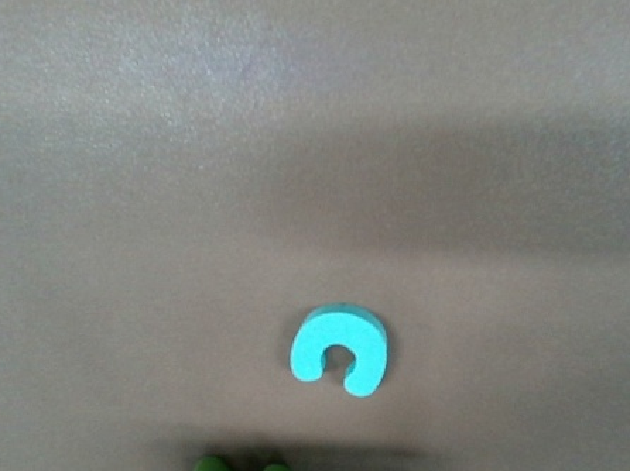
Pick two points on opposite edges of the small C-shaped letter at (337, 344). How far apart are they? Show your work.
Actual span ~ 2.4 cm
Endpoints: (297, 333), (386, 359)
Span in pixels = sqrt((386 - 297)**2 + (359 - 333)**2) = 93 px
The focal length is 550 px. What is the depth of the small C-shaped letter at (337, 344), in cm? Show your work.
Distance = focal length * actual span / span in pixels = 550 * 2.4 / 93 = 14.2 cm
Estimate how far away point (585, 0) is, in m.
0.118
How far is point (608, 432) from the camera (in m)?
0.149
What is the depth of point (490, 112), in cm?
12.7
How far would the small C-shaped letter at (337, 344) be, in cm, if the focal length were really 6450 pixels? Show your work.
Distance = focal length * actual span / span in pixels = 6450 * 2.4 / 93 = 166.5 cm
